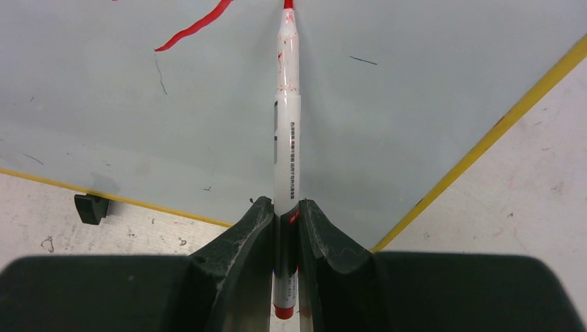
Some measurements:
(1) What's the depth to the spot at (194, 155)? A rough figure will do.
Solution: In this image, the depth of the spot at (194, 155) is roughly 185 mm.
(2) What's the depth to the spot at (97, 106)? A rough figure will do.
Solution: In this image, the depth of the spot at (97, 106) is roughly 166 mm.
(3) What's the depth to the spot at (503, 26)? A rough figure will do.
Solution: In this image, the depth of the spot at (503, 26) is roughly 104 mm.
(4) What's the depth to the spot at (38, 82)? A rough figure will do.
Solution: In this image, the depth of the spot at (38, 82) is roughly 159 mm.
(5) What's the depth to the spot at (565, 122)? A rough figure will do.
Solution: In this image, the depth of the spot at (565, 122) is roughly 289 mm.
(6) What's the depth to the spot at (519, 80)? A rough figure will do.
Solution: In this image, the depth of the spot at (519, 80) is roughly 117 mm.
